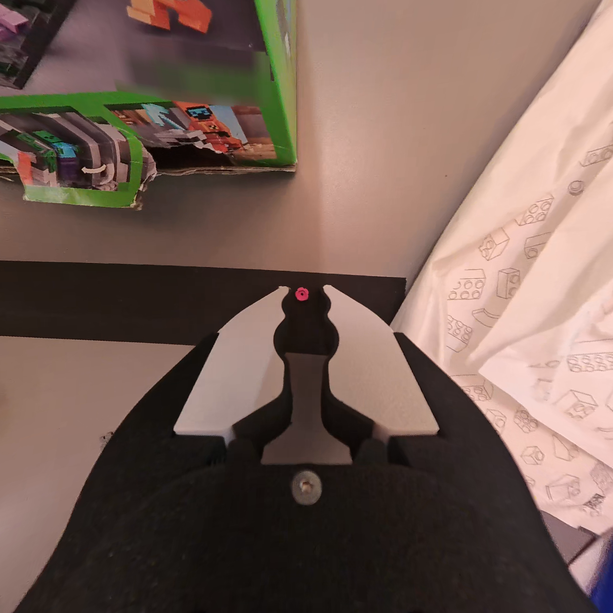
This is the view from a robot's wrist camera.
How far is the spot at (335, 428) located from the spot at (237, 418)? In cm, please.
Close to 2.9 centimeters.
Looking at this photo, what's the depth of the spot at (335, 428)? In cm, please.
About 7.6 centimeters.
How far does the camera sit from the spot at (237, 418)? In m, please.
It's roughly 0.066 meters from the lens.
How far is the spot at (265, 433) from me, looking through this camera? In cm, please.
Roughly 7.1 centimeters.
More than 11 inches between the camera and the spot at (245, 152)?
Nope.
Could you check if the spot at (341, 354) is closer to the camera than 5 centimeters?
Nope.
